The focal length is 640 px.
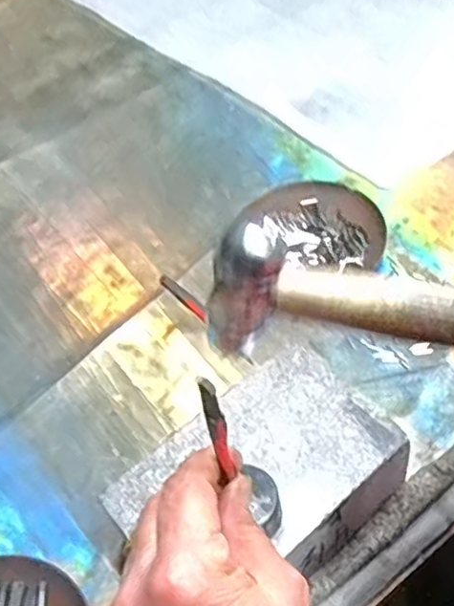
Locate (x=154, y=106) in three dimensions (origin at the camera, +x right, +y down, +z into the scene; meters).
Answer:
(-0.064, -0.173, 0.671)

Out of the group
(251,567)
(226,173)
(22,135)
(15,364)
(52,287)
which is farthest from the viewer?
(22,135)

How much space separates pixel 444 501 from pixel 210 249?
0.269m

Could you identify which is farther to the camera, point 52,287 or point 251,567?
point 52,287

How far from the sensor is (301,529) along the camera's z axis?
0.305 m

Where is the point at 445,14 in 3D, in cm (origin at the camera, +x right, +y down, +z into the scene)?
(23.1, -28.5, 73.0)

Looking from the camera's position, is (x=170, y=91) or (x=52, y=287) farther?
(x=170, y=91)

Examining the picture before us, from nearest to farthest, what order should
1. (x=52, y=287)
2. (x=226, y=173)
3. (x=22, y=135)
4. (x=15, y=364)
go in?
(x=15, y=364)
(x=52, y=287)
(x=226, y=173)
(x=22, y=135)

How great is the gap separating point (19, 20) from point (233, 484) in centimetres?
68.7

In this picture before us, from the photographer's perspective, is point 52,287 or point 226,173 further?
point 226,173

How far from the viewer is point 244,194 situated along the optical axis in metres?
0.569

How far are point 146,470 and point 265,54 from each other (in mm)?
489

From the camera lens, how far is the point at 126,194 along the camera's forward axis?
0.592 m

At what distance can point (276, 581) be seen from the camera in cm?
22.0

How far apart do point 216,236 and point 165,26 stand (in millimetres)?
327

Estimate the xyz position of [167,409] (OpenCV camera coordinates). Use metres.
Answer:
(-0.039, 0.074, 0.431)

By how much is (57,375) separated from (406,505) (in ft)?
0.850

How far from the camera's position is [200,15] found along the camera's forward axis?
0.769 metres

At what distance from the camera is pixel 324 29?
2.327ft

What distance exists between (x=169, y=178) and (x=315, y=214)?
0.469ft

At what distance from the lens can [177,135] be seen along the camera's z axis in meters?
0.641

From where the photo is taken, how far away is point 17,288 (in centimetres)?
53.1

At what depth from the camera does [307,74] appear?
658 mm
